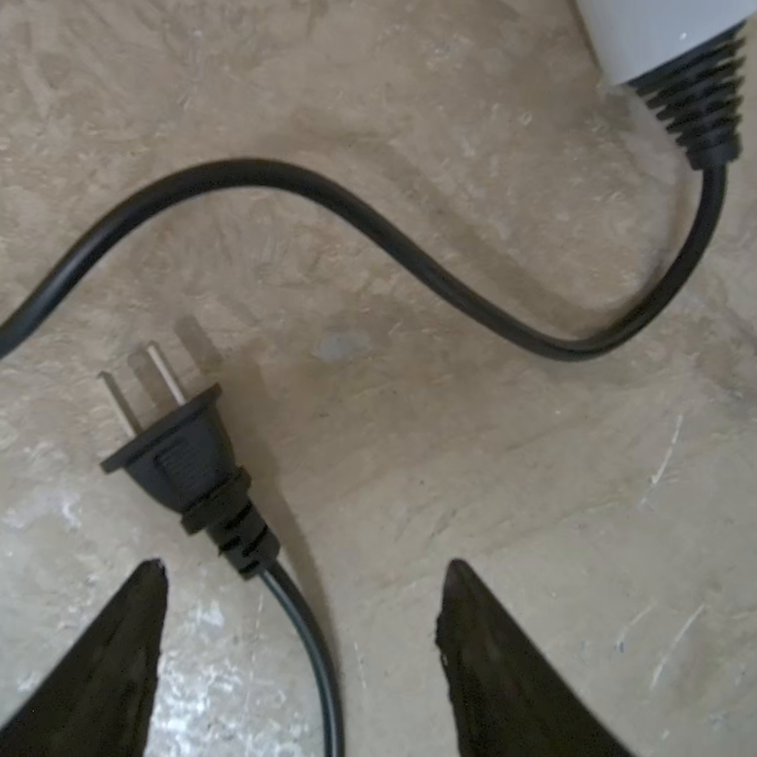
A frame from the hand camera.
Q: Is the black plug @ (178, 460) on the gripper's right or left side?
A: left
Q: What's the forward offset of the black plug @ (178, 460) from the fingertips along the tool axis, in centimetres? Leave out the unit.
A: 1.6
